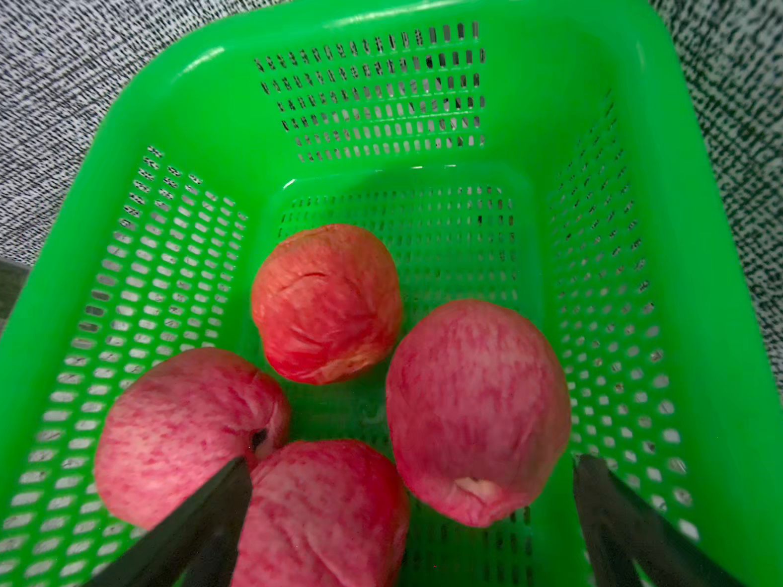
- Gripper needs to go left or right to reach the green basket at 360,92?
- left
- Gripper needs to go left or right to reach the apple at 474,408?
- right
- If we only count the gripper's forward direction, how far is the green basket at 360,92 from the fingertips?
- 6.4 inches
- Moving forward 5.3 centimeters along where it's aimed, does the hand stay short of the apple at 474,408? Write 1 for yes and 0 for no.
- 0
